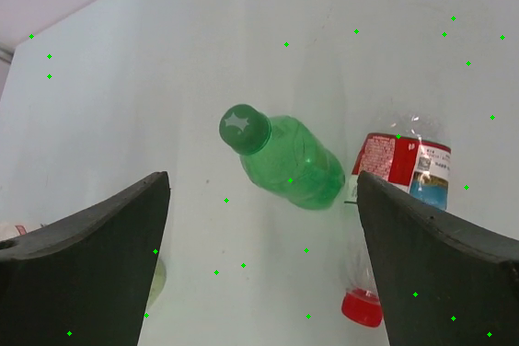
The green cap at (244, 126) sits 87 mm from the gripper's fingertips.
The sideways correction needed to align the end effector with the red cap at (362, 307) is 77 mm right.
